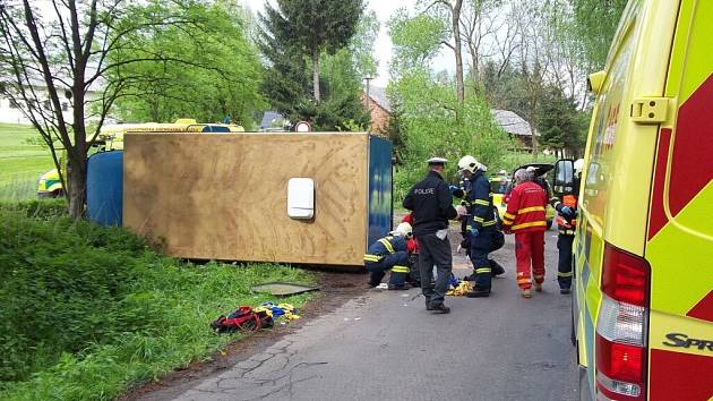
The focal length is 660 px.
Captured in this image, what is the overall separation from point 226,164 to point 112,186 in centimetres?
229

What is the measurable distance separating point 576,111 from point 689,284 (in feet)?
135

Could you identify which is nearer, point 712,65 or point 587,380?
point 712,65

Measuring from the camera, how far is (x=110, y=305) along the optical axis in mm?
7129

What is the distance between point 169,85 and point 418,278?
18.9ft

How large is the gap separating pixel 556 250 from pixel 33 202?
1106 cm

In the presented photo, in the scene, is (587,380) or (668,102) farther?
(587,380)

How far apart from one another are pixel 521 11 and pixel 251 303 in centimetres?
4112

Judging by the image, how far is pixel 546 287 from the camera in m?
9.37

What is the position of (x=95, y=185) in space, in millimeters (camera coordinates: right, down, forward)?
(-4452, -261, 11328)

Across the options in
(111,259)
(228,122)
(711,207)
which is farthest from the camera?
(228,122)

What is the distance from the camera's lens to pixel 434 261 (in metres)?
7.89

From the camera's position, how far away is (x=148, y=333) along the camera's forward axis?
21.1 ft

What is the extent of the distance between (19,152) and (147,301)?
45557 mm

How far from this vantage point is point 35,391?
4.89 metres

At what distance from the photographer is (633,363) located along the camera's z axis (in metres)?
2.33

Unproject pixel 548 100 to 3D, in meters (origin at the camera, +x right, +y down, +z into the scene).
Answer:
(11.85, -6.19, 41.00)

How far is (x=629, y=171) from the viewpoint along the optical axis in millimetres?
2307

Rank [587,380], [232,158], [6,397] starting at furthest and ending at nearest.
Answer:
[232,158], [6,397], [587,380]

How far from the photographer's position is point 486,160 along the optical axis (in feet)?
72.3

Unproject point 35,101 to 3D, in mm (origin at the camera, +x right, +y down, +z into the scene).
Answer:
(-5090, -1571, 10531)

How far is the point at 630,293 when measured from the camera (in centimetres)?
231

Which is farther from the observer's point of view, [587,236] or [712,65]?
[587,236]
